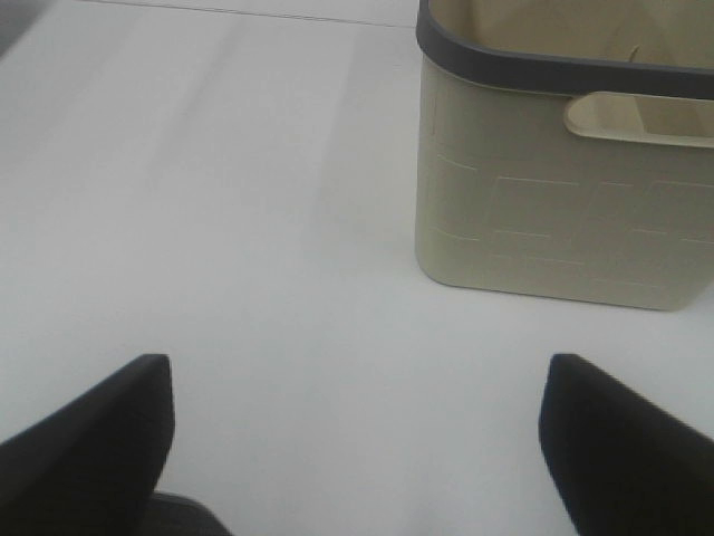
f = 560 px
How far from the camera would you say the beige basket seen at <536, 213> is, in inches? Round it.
Approximately 14 in.
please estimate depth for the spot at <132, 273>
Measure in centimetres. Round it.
It's about 44 cm away.
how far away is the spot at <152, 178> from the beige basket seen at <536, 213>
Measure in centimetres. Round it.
Roughly 34 cm in a straight line.
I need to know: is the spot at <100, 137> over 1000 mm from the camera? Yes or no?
no
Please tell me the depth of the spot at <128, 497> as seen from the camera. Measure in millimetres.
About 99 mm.
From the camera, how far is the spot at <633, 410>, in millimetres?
Estimated at 93 mm.
